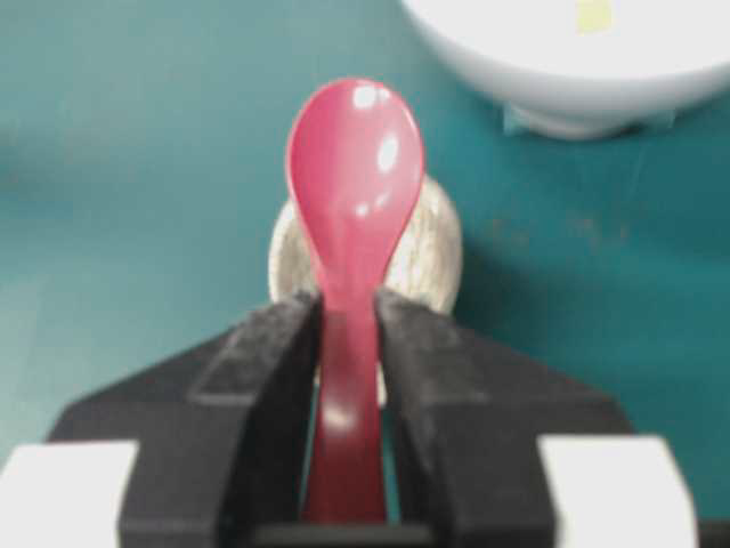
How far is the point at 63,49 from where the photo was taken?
355mm

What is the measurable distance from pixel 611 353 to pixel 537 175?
0.249 feet

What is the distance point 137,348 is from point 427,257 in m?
0.10

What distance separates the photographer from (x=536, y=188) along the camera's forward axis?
27.0 cm

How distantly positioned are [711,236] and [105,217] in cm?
22.2

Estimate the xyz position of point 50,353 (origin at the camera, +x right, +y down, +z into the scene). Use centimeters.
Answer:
(-10.8, 2.4, 25.8)

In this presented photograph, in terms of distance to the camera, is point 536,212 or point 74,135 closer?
point 536,212

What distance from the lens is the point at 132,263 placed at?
0.28 m

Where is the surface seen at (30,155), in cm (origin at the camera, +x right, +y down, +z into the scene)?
(-14.1, -5.5, 31.6)

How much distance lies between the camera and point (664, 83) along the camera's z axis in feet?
0.72

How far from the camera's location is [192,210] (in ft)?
0.94

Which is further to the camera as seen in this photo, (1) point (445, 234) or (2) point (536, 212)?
(2) point (536, 212)

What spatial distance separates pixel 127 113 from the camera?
323 mm

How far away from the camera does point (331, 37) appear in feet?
1.09

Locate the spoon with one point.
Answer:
(354, 160)

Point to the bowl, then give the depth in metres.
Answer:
(569, 80), 0.223 metres

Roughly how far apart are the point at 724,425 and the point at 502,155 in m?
0.12

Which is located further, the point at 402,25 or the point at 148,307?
the point at 402,25

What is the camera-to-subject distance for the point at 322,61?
32.5 cm
